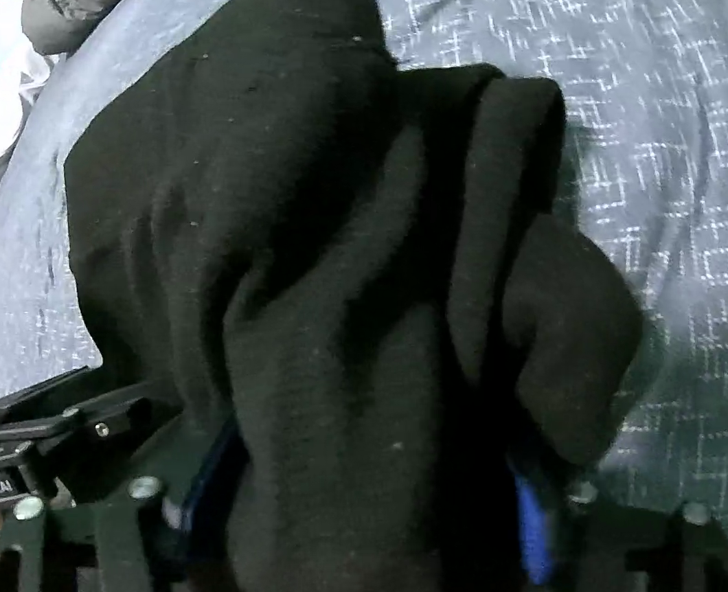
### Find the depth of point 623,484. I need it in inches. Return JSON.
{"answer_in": 3.4}

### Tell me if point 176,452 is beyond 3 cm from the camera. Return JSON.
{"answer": true}

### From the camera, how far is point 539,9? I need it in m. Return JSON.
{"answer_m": 0.132}

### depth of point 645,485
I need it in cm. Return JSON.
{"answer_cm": 8.3}

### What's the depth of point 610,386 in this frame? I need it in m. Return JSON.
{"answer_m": 0.086}

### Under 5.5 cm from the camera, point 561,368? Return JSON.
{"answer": false}

